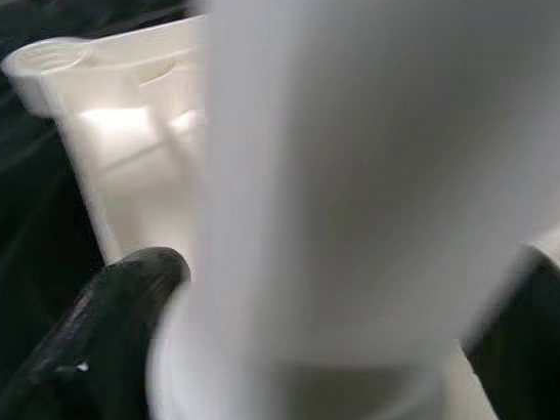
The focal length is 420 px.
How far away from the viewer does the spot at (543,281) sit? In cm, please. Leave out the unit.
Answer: 6.9
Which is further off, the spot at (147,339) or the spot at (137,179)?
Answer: spot at (137,179)
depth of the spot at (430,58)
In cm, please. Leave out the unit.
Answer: 3.8
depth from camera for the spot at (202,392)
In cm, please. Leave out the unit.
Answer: 6.5
